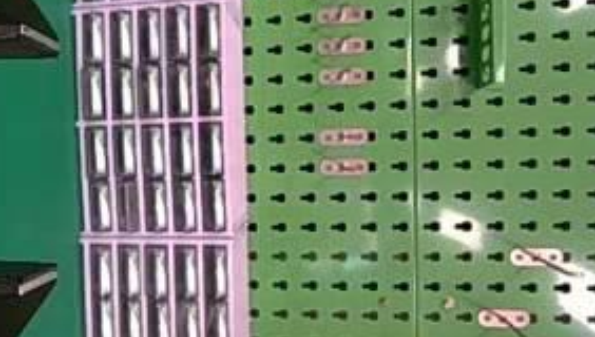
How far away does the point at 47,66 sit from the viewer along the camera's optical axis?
1.824ft

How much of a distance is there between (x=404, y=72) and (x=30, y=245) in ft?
1.96

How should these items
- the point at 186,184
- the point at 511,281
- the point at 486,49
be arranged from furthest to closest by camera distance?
the point at 511,281 > the point at 486,49 > the point at 186,184

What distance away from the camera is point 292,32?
0.76m

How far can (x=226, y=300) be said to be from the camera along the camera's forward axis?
62.7cm

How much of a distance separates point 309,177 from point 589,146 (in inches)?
17.17

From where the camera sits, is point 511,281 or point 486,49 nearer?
point 486,49

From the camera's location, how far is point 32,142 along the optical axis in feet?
1.72

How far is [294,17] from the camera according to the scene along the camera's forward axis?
29.79 inches

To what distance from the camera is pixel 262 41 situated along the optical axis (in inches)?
29.96

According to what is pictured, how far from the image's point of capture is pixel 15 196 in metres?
0.49

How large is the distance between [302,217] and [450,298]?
0.889 feet

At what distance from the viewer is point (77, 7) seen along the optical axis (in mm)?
612

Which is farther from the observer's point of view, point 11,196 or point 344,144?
point 344,144

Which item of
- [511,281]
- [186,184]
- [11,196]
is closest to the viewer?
[11,196]

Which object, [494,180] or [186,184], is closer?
[186,184]

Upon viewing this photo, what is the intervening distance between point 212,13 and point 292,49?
18.4 cm

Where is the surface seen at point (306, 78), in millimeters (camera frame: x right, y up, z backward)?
(14, 152, -775)

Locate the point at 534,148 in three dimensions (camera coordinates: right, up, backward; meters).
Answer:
(0.370, 0.032, -0.751)

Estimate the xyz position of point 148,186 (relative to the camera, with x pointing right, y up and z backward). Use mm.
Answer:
(-209, -25, -624)

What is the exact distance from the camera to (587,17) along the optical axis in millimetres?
737

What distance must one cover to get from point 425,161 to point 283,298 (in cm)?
32.8

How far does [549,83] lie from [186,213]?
59.2cm
